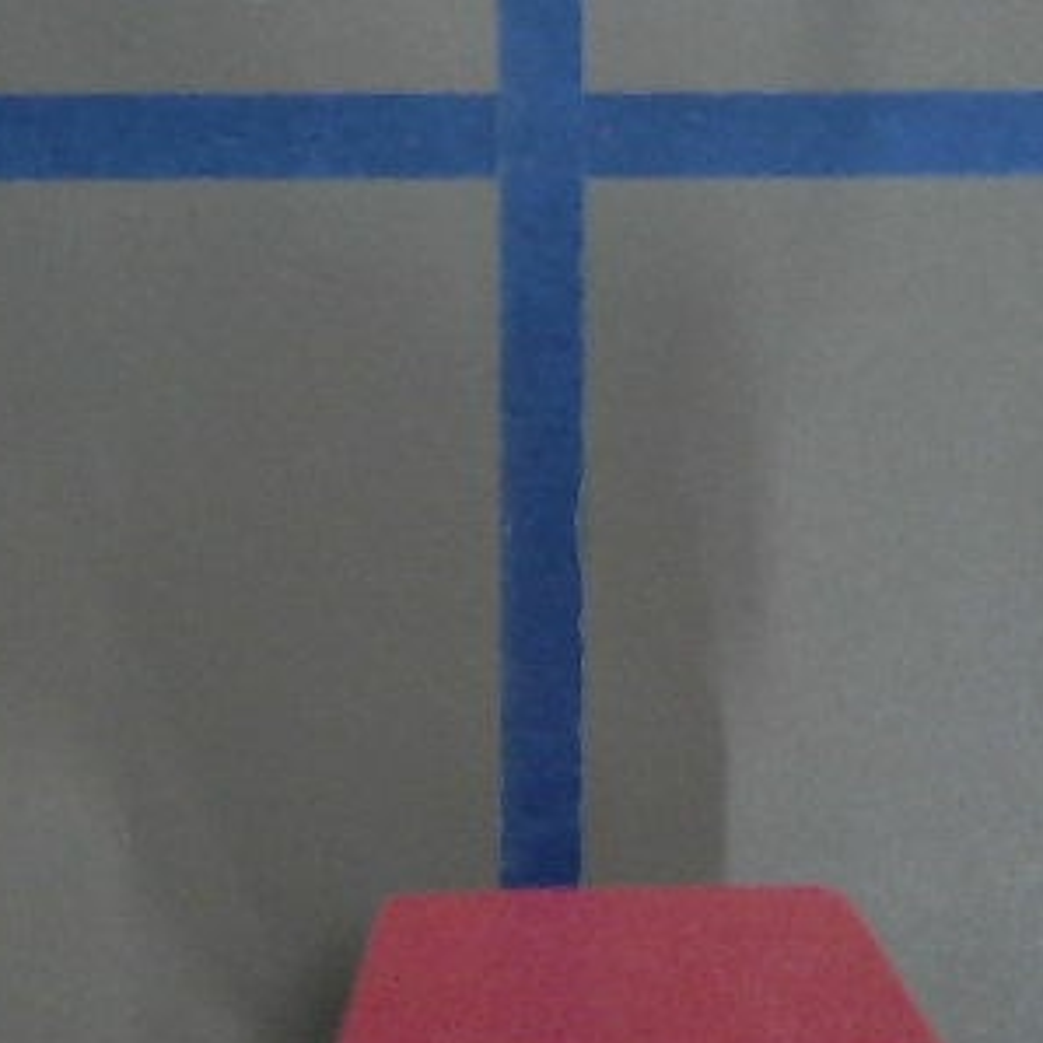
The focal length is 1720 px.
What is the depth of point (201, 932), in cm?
20.9
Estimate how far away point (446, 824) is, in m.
0.208
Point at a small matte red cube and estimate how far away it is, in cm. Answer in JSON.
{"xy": [516, 1016], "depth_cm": 15.1}
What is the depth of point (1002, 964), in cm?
21.1
